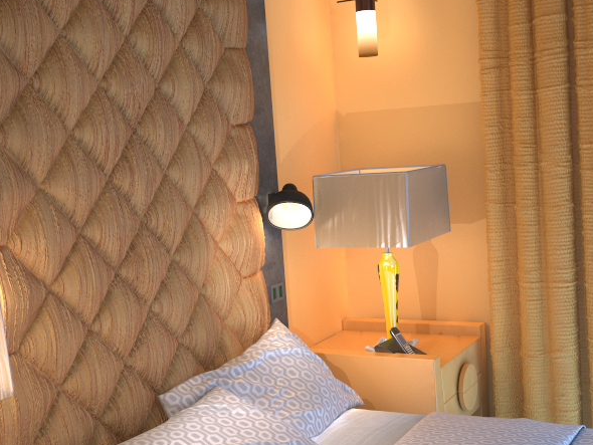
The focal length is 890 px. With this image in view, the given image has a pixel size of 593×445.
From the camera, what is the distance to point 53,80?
2.54 meters

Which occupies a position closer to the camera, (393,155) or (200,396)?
(200,396)

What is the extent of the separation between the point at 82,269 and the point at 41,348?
0.27 metres

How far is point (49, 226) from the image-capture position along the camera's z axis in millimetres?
2502

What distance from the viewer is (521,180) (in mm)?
3726

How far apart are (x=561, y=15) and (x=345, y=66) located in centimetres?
109

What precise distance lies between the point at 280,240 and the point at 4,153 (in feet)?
5.08

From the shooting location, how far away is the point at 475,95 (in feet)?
13.1

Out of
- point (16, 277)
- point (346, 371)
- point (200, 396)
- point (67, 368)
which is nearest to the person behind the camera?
point (16, 277)

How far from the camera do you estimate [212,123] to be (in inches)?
127

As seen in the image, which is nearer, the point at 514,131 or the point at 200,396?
the point at 200,396

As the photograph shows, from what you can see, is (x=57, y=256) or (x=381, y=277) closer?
(x=57, y=256)

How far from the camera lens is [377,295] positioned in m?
4.35

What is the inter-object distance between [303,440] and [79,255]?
2.93ft

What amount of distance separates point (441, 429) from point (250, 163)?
4.01 ft

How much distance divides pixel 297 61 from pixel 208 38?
0.85 metres

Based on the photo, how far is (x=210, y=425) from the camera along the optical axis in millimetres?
2745

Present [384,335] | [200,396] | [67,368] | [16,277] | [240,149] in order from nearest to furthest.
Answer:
[16,277]
[67,368]
[200,396]
[240,149]
[384,335]

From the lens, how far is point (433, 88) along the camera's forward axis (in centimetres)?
409

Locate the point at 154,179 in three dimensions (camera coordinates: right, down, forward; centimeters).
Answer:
(-47, -14, 292)

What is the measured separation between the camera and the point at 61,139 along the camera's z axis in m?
2.56

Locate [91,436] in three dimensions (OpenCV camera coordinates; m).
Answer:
(-0.61, 0.64, 2.66)

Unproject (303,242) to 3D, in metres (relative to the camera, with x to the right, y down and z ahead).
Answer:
(0.03, 0.09, 4.02)
